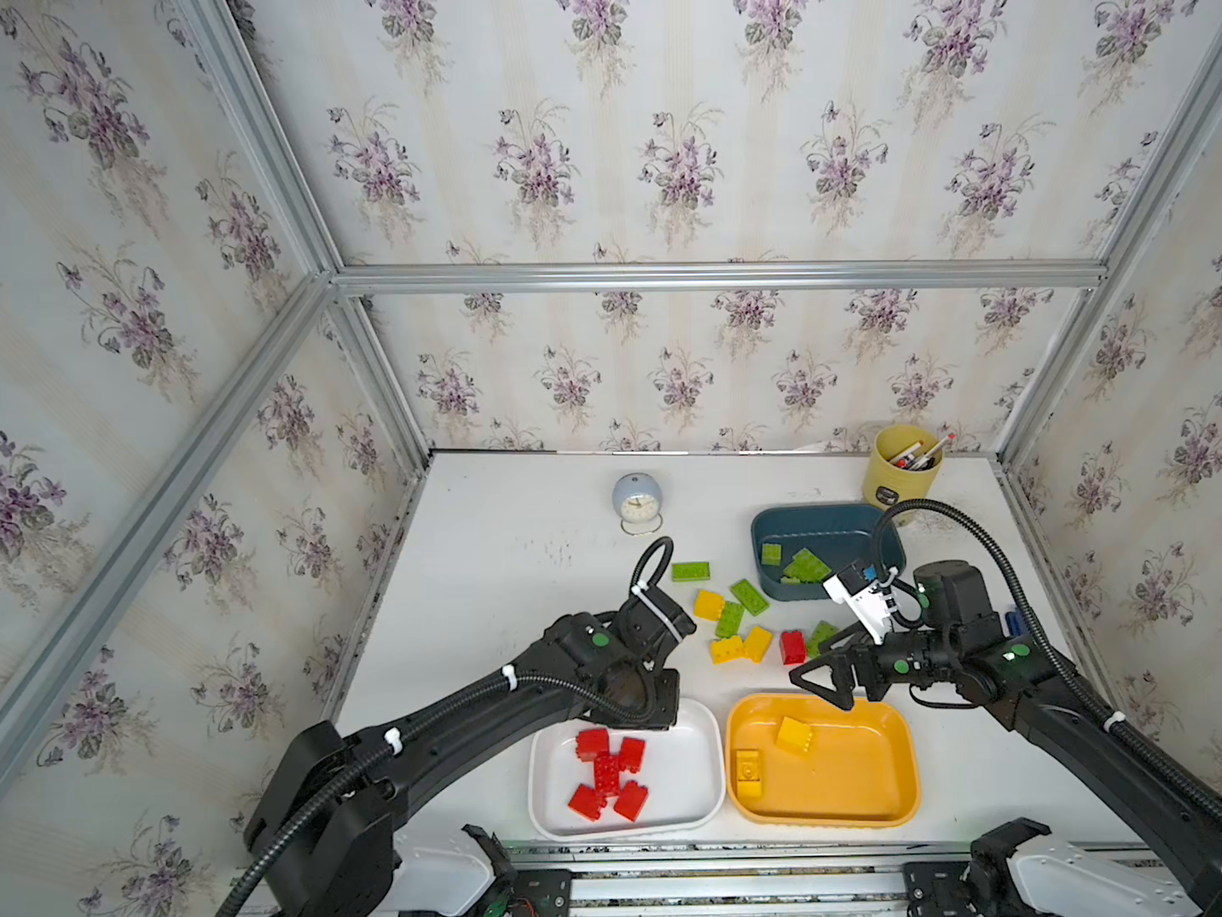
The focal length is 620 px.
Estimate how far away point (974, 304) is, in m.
1.065
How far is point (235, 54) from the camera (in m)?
0.742
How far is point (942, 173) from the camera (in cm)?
91.8
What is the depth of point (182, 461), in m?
0.674
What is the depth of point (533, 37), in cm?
80.2
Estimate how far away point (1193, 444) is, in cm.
85.6
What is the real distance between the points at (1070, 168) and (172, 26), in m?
1.137
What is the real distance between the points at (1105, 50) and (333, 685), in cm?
139.6
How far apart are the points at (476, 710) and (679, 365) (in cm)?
82.2
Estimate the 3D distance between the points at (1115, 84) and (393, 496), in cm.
130.6
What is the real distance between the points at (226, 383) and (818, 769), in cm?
90.1
